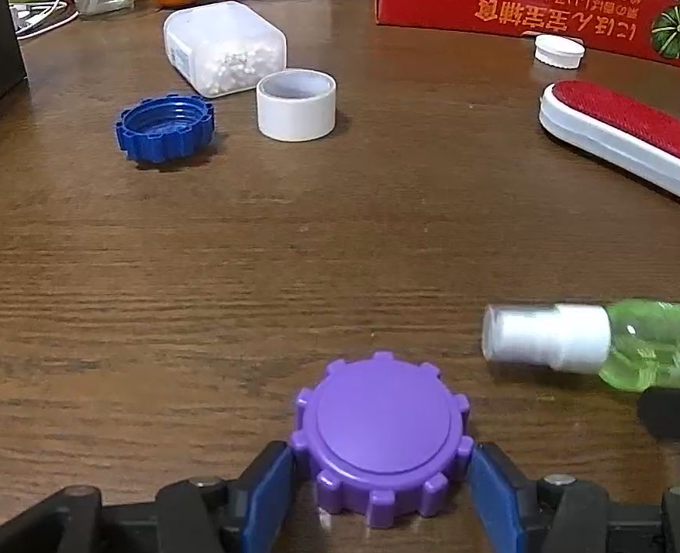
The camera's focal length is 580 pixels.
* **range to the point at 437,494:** 14 centimetres.
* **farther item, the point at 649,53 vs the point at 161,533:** The point at 649,53.
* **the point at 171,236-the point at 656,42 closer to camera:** The point at 171,236.
